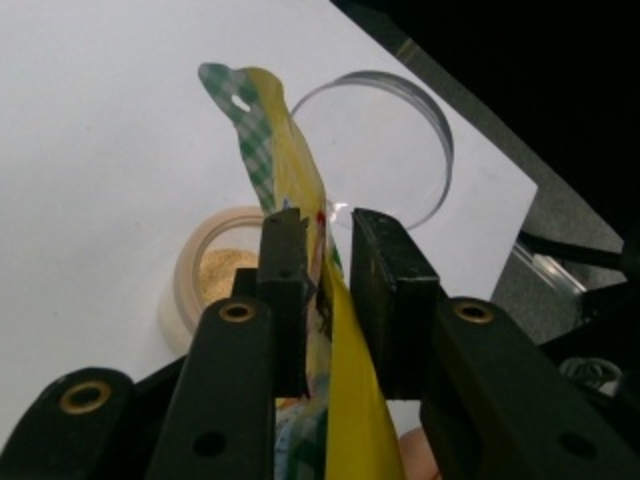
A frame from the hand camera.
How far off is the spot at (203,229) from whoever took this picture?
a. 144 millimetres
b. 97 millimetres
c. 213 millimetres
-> c. 213 millimetres
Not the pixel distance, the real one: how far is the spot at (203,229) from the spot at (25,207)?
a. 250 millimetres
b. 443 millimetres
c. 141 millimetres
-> c. 141 millimetres
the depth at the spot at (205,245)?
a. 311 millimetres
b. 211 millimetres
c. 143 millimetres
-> b. 211 millimetres
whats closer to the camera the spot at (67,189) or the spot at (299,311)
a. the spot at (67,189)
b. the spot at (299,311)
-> b. the spot at (299,311)
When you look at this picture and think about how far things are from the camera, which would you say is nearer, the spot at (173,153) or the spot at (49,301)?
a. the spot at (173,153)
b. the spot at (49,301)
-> b. the spot at (49,301)
